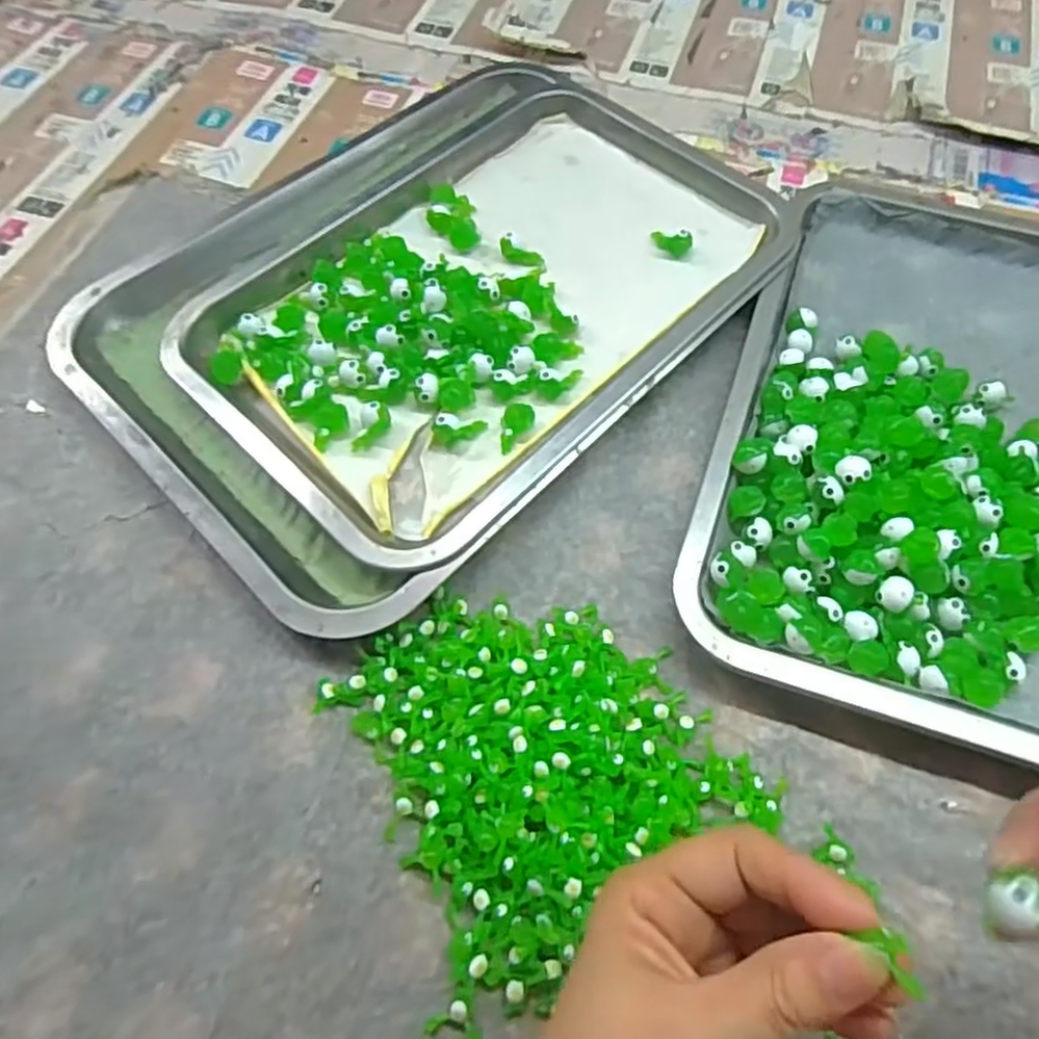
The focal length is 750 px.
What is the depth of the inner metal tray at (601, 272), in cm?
42.0
